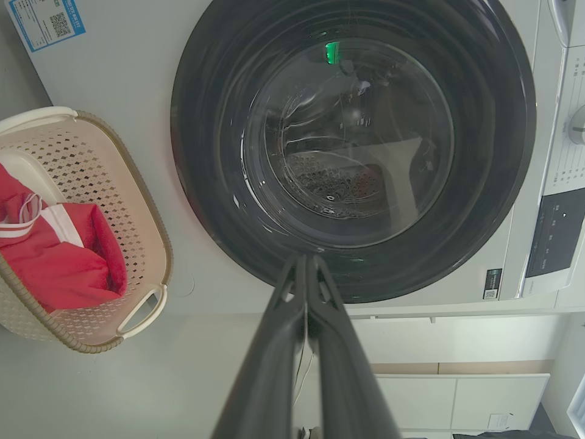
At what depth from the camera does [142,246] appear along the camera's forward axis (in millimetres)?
474

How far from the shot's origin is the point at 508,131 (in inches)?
13.59

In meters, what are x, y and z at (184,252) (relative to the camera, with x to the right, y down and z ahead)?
(-0.187, 0.057, 0.525)

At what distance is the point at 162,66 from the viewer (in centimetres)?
39.9

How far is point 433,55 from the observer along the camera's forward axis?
13.72 inches

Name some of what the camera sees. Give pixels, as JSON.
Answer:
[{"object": "door", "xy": [213, 200]}, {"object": "clothes", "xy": [61, 255]}]

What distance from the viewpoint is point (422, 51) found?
353 millimetres

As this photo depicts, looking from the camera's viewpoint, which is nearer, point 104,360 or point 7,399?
point 7,399

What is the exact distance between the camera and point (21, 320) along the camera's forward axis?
0.309 meters

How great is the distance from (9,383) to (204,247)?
1.046 feet

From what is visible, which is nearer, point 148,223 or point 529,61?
point 529,61

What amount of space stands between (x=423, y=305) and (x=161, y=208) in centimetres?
46.9

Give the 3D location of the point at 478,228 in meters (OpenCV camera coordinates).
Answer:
(0.264, 0.012, 0.403)

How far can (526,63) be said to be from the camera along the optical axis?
1.015 feet

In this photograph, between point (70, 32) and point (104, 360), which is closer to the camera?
point (70, 32)

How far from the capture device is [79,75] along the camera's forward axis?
0.417m

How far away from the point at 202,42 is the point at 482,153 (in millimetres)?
372

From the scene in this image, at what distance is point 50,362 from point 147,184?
31.9 centimetres
